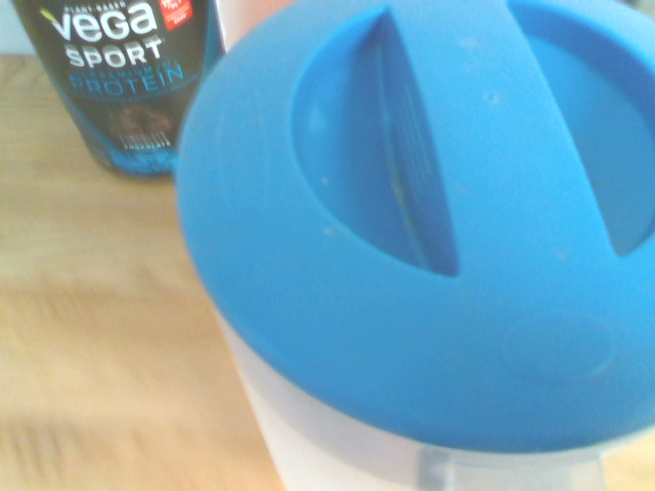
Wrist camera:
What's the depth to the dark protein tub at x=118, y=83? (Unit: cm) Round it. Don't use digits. Forty centimetres.
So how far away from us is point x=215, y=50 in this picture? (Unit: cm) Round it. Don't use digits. Forty-two centimetres.
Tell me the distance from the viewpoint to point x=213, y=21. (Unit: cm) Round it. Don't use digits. Forty-one centimetres.
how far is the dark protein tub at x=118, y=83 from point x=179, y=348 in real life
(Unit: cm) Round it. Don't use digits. Eighteen centimetres.
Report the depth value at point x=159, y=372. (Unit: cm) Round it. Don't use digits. Forty-one centimetres.
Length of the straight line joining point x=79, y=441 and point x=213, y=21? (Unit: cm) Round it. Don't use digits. Twenty-eight centimetres.
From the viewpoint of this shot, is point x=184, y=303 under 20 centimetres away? No.
